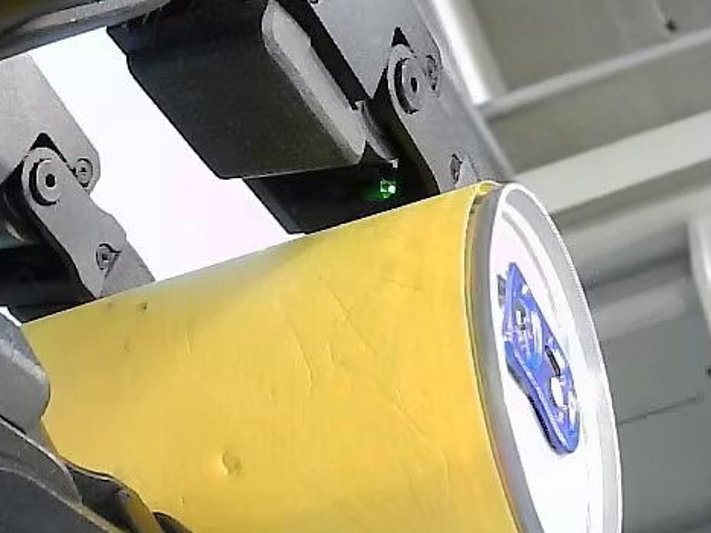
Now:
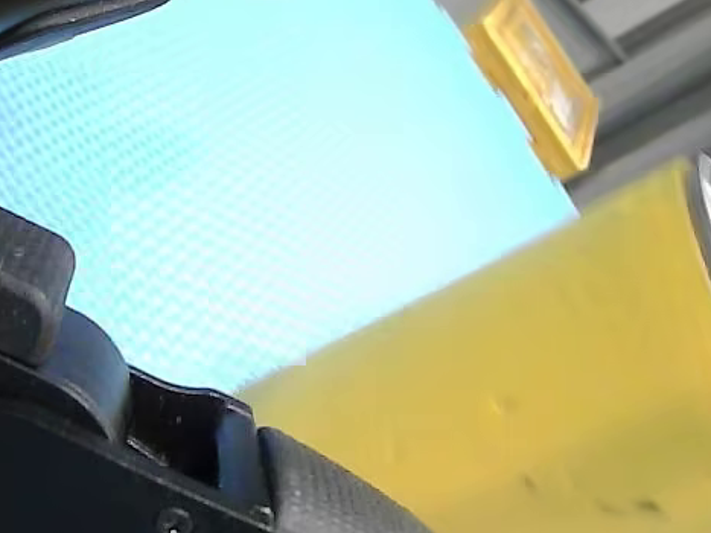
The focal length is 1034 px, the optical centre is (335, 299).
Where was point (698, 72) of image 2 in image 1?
[616, 264]
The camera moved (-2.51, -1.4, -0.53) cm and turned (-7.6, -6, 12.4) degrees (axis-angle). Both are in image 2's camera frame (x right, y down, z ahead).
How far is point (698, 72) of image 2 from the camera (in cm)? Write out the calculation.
In image 1: (616, 264)
Lens distortion: too large to triangulate
Estimated depth ≈ 221.3 cm
